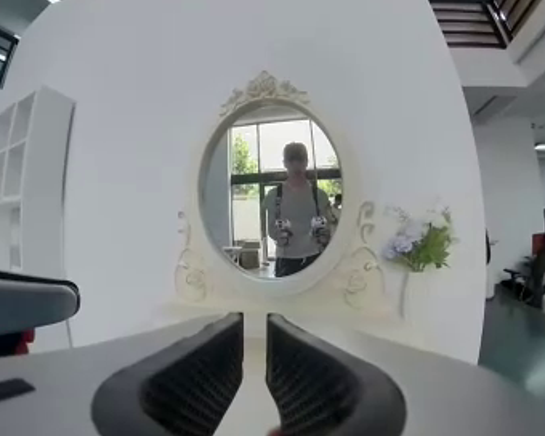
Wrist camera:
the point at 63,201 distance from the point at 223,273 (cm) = 109.7
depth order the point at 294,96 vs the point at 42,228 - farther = point at 42,228
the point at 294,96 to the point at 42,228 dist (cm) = 136.7
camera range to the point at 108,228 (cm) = 95.3
